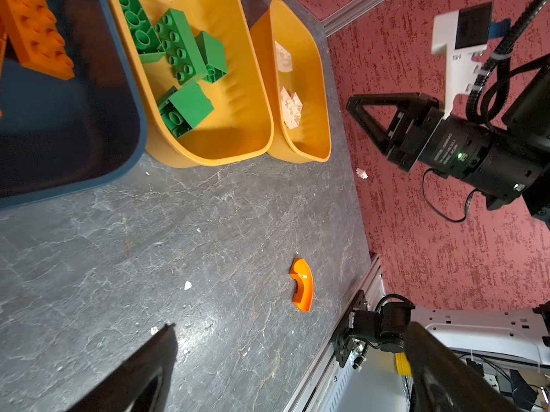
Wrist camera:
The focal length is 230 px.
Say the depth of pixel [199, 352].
26.9 centimetres
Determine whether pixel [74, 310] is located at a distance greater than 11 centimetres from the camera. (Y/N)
Y
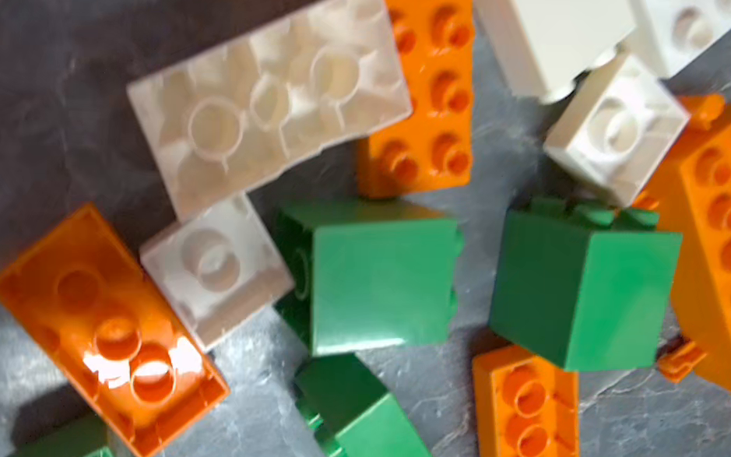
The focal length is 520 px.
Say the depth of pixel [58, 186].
12.3 centimetres
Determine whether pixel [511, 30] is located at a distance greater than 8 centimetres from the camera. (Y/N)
Y
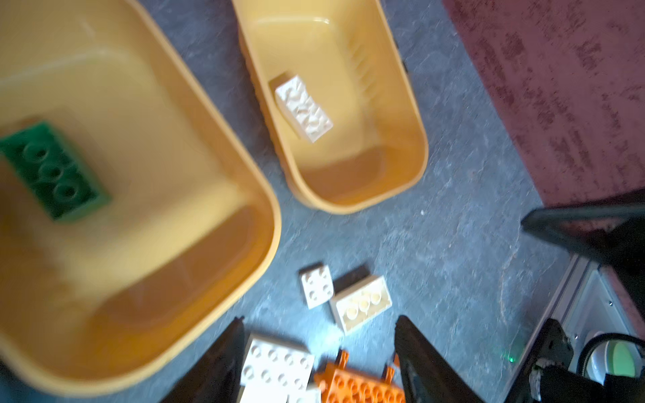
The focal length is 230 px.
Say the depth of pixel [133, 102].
20.7 centimetres
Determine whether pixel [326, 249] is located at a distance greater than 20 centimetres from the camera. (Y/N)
Y
